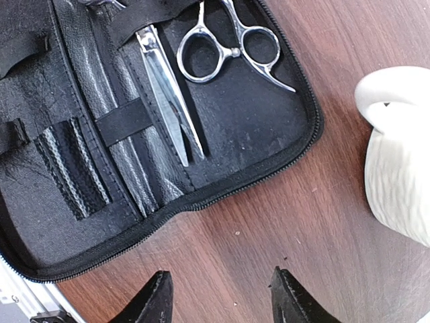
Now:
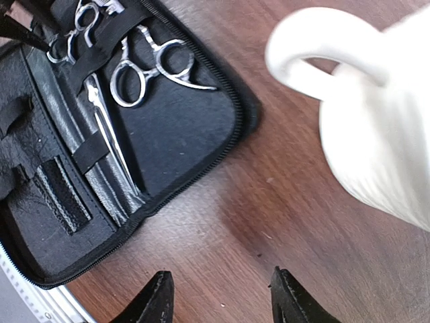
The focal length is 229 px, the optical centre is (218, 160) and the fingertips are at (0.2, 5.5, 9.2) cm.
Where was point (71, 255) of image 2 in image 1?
[75, 244]
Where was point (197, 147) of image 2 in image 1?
[263, 145]
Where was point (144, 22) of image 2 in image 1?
out of view
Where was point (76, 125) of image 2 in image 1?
[109, 84]
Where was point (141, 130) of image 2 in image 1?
[201, 111]
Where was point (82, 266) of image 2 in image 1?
[93, 259]
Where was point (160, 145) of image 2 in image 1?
[221, 134]
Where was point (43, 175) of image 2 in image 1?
[53, 140]
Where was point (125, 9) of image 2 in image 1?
out of view
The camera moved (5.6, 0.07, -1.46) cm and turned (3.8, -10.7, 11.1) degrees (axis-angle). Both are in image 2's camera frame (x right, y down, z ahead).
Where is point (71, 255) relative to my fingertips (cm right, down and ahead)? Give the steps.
Match in image 1: (75, 244)
Lens distortion: too large to triangulate
Estimated depth ≈ 12.9 cm
Right of the camera ≈ -10.5 cm
Down from the camera ≈ 6.8 cm
Offset = (right, down, depth) − fingertips = (-10.5, 6.8, 12.9) − (0.2, 5.5, 9.2) = (-10.7, 1.3, 3.7) cm
Between the fingers? no
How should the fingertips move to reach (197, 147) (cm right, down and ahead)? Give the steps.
Match in image 1: (263, 145)
Lens distortion: small
With the camera's turn undone = (263, 145) rotated by (-3.8, 10.7, -11.1) degrees = (307, 147)
Shift in x = 307 − 197 = 110 px
Pixels from centre = 307 − 218 = 89 px
Depth = (focal length × move right − pixels from centre × move ahead) ÷ shift = (229 × 5.6 − 89 × (-1.46)) ÷ 110 = (1282.4 − (-129.94)) ÷ 110 = 1412.34 ÷ 110 = 12.8 cm
Right of the camera = (x − centre x) × depth ÷ focal length = (197 − 218) × 12.8 ÷ 229 = -1.2 cm
Down from the camera = (y − centre y) × depth ÷ focal length = (147 − 160) × 12.8 ÷ 229 = -0.7 cm
Offset = (right, down, depth) − fingertips = (-1.2, -0.7, 12.8) − (0.2, 5.5, 9.2) = (-1.4, -6.2, 3.6) cm
Between the fingers? no
